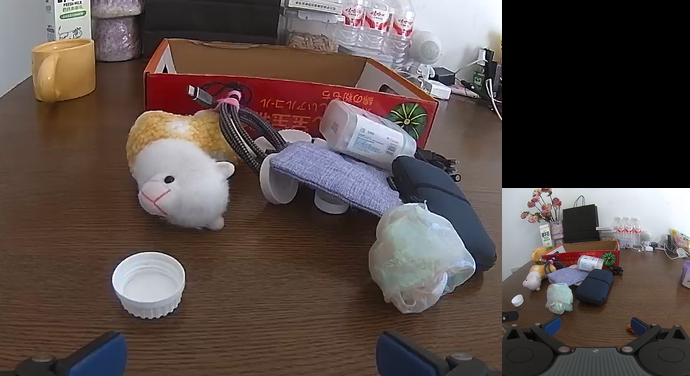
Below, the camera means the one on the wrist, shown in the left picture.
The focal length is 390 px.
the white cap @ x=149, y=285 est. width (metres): 0.041
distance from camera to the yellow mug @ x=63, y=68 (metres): 0.452
